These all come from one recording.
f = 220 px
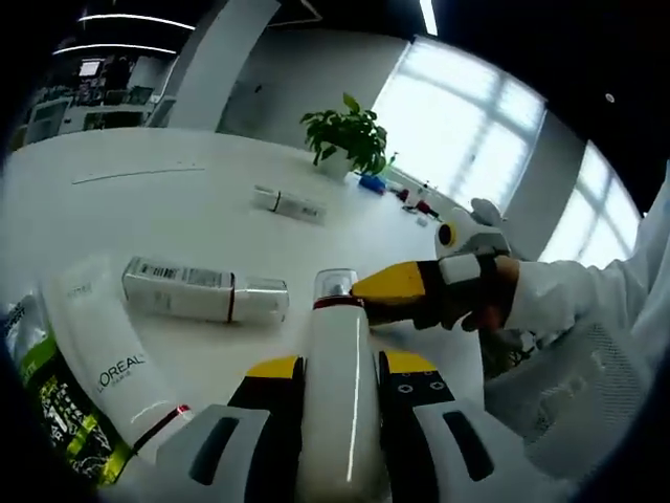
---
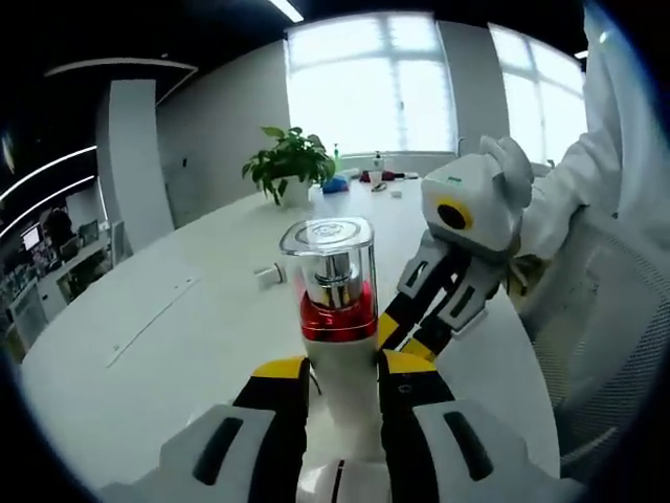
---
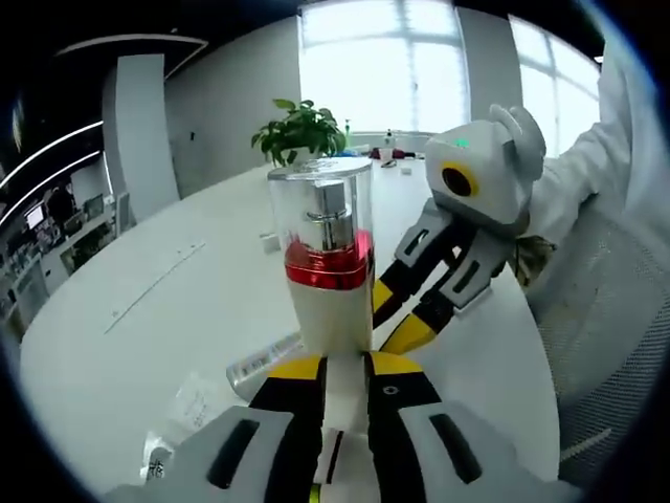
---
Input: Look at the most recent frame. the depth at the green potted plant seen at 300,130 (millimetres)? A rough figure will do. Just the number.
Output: 731
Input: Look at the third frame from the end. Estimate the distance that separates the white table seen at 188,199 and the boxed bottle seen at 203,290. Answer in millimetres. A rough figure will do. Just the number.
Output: 206
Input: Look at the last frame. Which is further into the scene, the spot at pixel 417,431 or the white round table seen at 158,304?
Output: white round table seen at 158,304
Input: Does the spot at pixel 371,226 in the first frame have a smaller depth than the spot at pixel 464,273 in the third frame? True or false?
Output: false
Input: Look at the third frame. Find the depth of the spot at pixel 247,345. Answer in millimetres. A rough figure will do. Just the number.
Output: 203
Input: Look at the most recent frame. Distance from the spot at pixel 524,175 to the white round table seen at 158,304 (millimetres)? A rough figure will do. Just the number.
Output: 446
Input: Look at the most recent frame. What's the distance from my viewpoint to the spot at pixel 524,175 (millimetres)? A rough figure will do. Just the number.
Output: 99
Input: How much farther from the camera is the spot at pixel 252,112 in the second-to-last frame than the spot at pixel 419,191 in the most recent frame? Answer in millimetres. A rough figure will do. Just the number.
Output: 1504
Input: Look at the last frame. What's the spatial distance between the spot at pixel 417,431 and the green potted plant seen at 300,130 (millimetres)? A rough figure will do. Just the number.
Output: 867
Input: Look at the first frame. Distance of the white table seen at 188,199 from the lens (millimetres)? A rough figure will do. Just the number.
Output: 253
